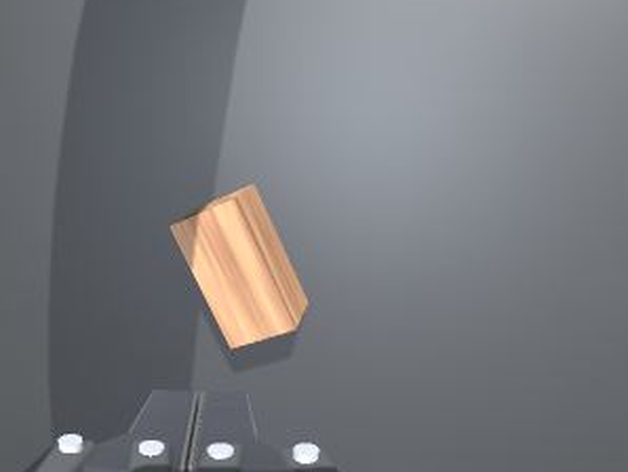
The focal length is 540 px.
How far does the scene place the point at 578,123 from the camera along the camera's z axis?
20.6 centimetres

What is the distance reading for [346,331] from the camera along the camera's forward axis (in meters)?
0.252

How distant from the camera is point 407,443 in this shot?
0.265 m

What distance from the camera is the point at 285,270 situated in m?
0.237

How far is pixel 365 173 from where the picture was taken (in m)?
0.228

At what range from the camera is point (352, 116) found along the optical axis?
0.728 feet

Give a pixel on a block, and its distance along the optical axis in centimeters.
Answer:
[241,268], 22.1 centimeters
